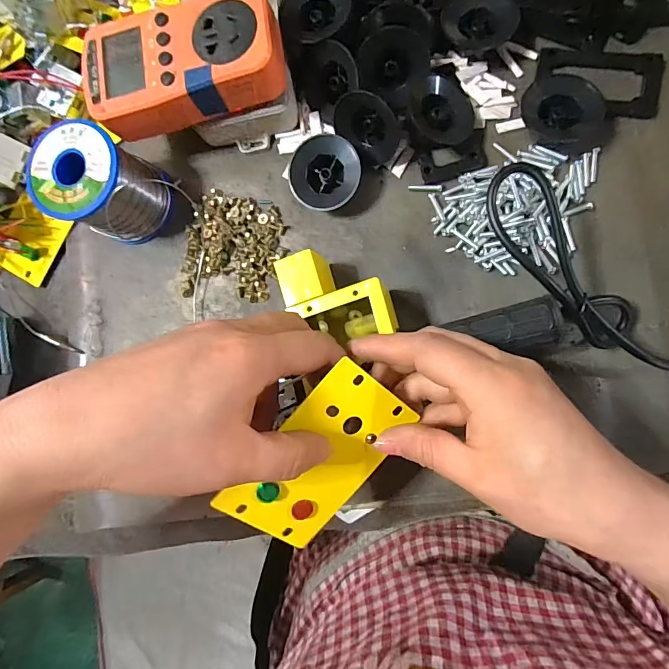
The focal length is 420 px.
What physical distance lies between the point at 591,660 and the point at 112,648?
132.8 cm

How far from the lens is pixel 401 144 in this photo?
0.287 meters

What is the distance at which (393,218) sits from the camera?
0.289 metres

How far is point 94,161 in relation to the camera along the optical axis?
10.61 inches

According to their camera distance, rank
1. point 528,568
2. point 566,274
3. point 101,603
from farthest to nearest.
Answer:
1. point 101,603
2. point 528,568
3. point 566,274

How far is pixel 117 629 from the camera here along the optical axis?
1.120m

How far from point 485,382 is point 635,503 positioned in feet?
0.233

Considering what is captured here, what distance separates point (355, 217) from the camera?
29.6cm

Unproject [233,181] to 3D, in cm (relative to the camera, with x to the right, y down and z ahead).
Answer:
(-7.6, -11.6, 31.5)

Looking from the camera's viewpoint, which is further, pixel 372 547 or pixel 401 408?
pixel 372 547

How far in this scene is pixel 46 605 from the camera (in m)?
1.253

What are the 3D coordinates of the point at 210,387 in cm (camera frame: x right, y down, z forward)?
(-4.6, 2.0, 15.8)

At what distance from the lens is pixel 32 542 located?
1.118ft

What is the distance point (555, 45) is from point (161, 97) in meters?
0.261

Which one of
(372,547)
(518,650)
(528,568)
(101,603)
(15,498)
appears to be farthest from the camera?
(101,603)

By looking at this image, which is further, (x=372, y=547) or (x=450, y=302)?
(x=372, y=547)

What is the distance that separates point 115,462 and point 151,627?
1279mm

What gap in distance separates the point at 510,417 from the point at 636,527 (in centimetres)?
6.0

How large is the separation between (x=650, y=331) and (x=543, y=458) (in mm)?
153

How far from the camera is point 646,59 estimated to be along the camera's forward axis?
0.847 feet

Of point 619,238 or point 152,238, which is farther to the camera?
point 152,238

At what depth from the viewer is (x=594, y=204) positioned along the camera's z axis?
0.260 metres

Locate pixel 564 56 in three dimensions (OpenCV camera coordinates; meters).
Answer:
(0.155, -0.187, 0.270)
